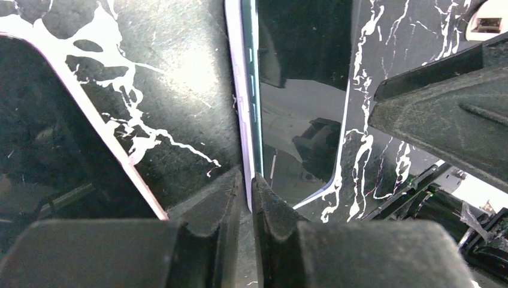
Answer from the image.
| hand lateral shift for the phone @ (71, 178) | left: 7.2 centimetres |
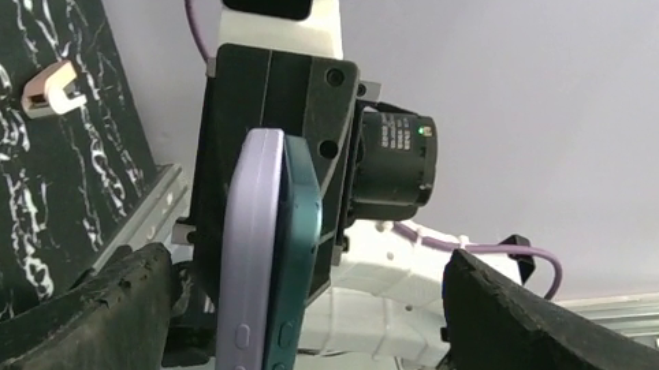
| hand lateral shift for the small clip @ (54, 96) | left: 22.3 centimetres |
